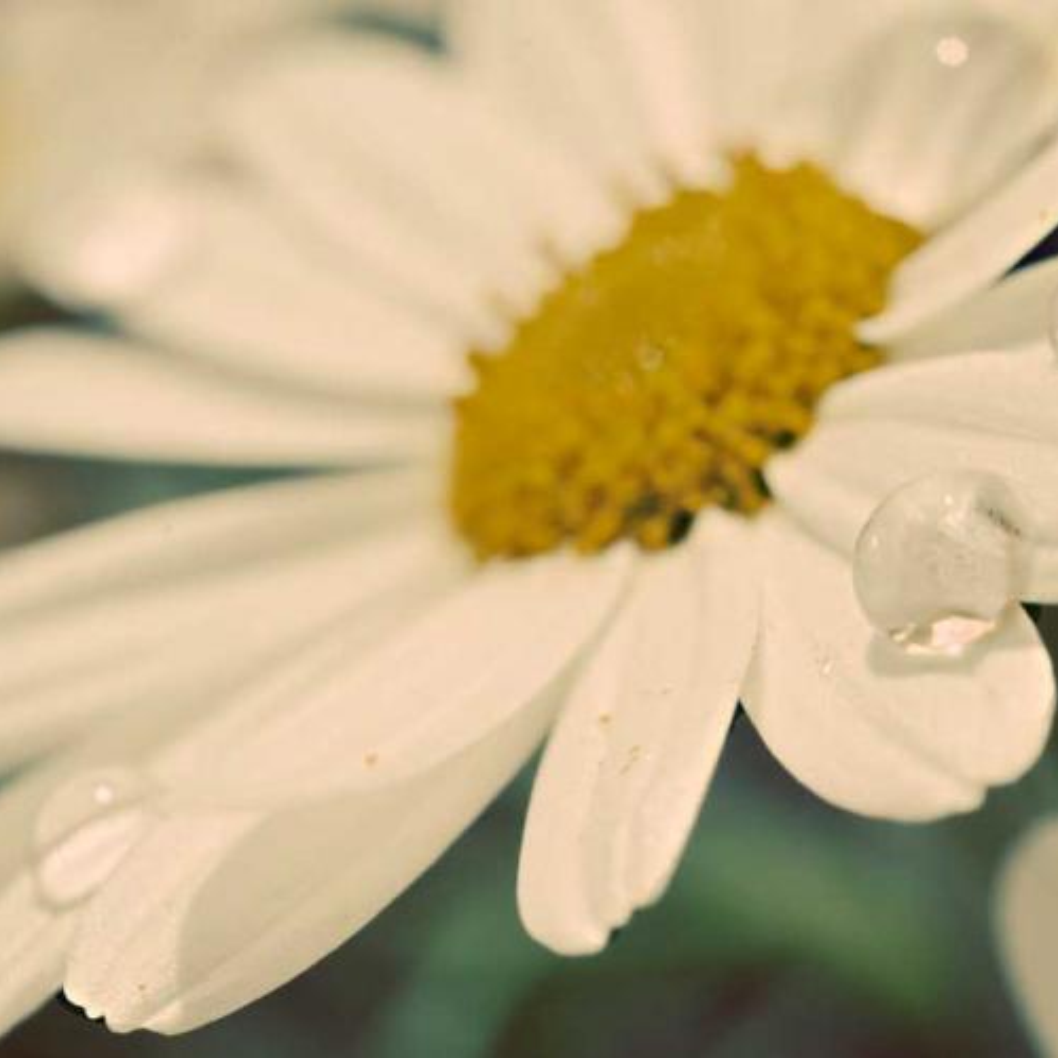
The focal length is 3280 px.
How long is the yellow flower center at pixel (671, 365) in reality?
14 millimeters

